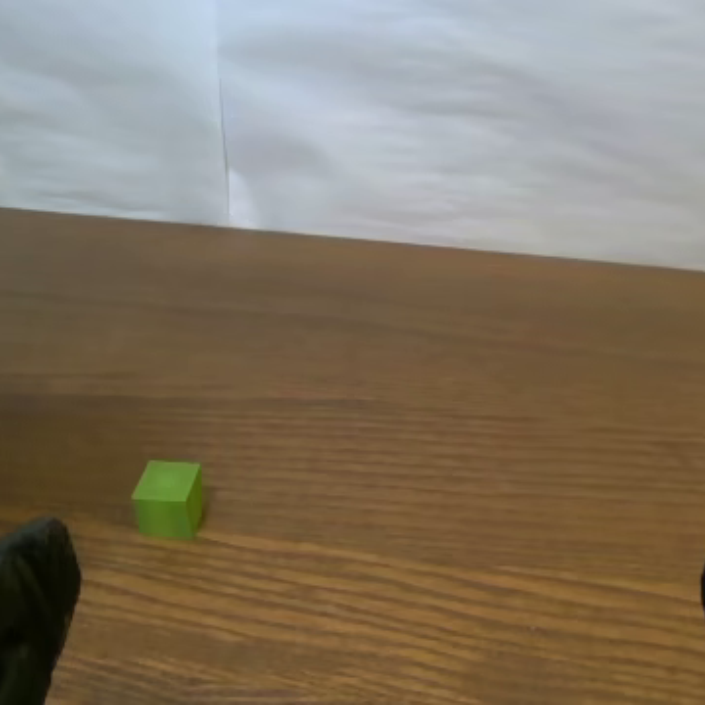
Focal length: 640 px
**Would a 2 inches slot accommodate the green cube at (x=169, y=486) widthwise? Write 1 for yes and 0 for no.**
1

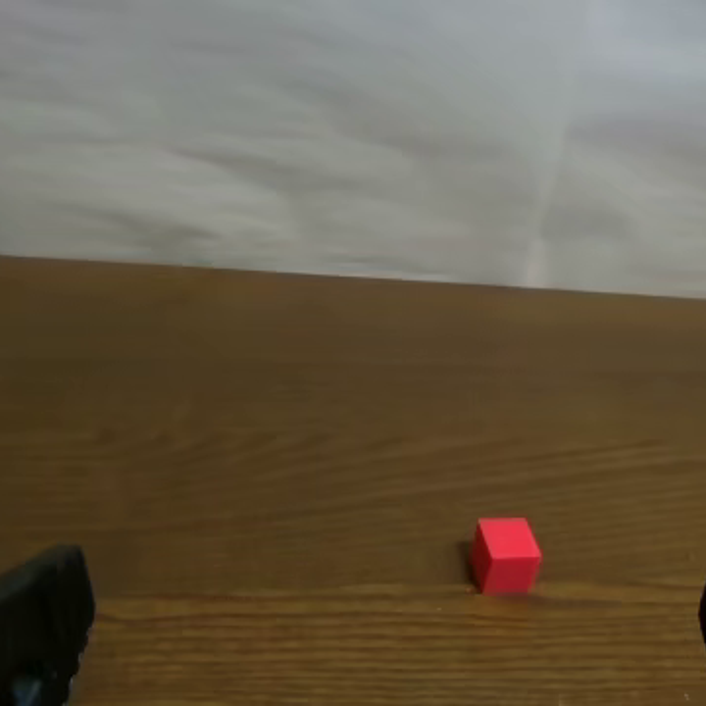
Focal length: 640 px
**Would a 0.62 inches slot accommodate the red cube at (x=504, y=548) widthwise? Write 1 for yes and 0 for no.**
0

